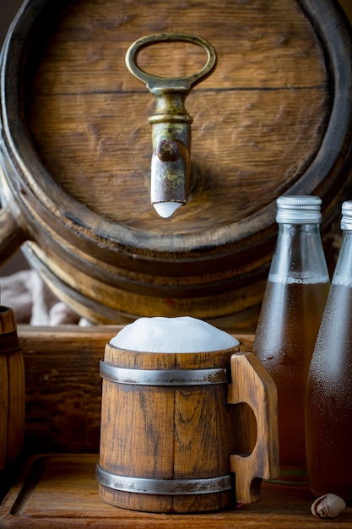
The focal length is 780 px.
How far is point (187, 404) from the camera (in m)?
0.714
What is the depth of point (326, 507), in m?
0.724
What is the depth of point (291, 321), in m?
0.834
